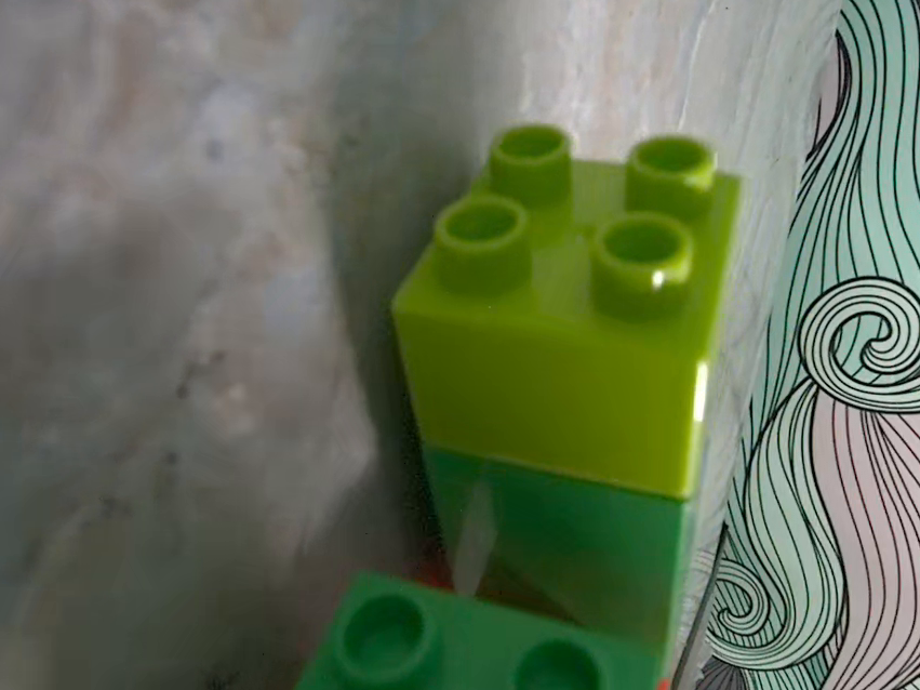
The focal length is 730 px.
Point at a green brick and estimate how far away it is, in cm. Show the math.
Position in the image: (558, 304)
Edges: (408, 277), (716, 323)
Size in pixels = √((716 − 408)² + (323 − 277)²) = 311 px
Physical size ≈ 3.3 cm
Distance from the camera = focal length × physical size ÷ size in pixels = 730 × 3.3 ÷ 311 = 7.7 cm
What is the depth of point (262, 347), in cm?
6.9
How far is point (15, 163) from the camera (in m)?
0.045
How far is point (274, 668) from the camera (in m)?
0.084
